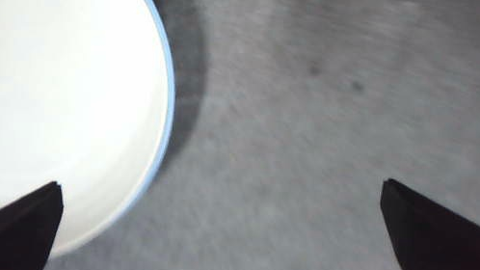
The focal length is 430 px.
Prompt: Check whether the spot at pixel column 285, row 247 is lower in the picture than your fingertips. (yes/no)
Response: Yes.

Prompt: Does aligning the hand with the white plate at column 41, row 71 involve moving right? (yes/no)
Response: No

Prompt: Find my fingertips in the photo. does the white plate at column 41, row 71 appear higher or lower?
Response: In the photo, the white plate at column 41, row 71 appears higher than the fingertips.

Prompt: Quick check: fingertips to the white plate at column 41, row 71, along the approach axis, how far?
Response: The white plate at column 41, row 71 is 13.8 cm ahead.

